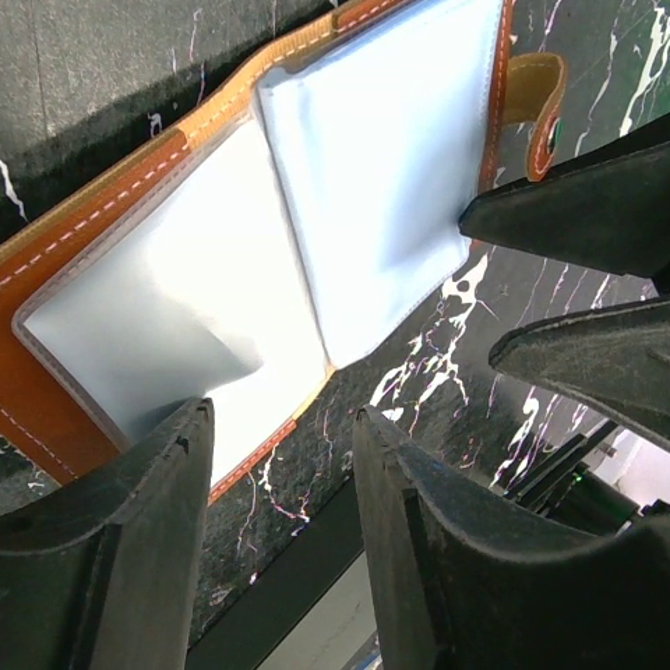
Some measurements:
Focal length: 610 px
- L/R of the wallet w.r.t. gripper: Left.
